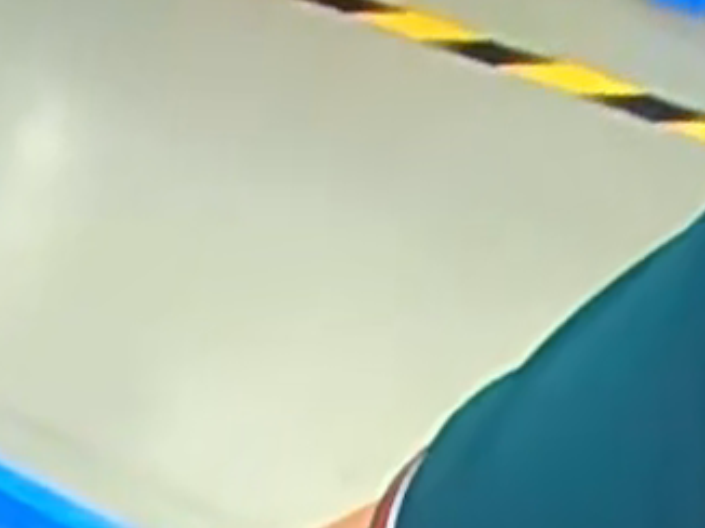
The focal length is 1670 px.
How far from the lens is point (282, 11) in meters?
1.82

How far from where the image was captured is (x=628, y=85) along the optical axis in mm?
1584

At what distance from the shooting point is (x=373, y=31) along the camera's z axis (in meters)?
1.80

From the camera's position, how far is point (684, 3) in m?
1.53

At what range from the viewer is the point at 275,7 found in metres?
1.80

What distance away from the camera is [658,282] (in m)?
0.33

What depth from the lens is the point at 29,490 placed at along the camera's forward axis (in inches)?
41.03
